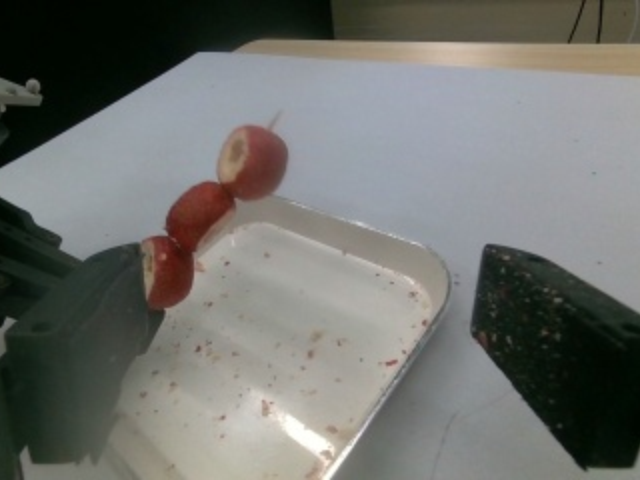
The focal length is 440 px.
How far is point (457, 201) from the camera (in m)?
0.244
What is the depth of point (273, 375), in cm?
18.7
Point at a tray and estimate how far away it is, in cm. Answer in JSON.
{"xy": [263, 379], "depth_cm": 18.7}
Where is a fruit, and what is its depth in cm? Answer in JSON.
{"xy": [201, 213], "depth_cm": 17.2}
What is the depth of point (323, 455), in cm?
15.7
